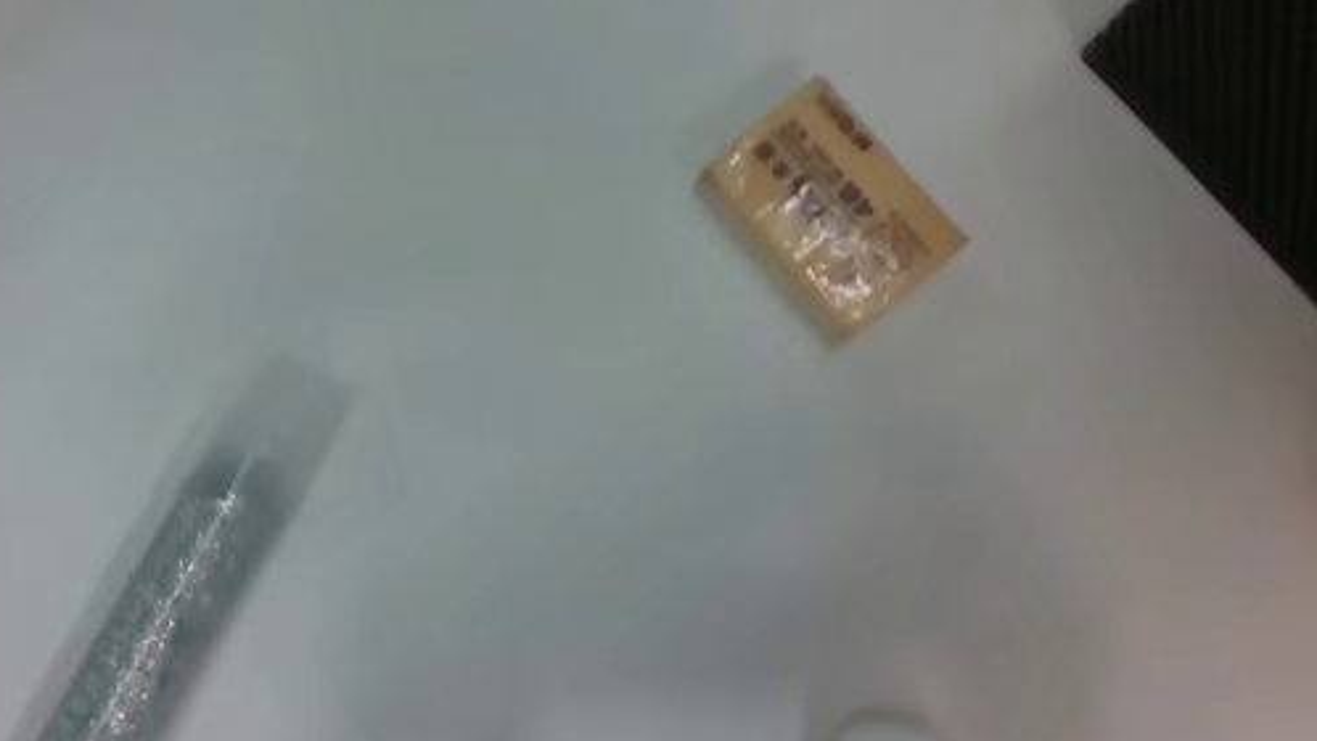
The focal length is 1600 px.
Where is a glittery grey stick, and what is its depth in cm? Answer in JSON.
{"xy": [128, 668], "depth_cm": 21.7}
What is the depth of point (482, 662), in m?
0.224
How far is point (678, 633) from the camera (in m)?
0.224
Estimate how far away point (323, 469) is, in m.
0.229
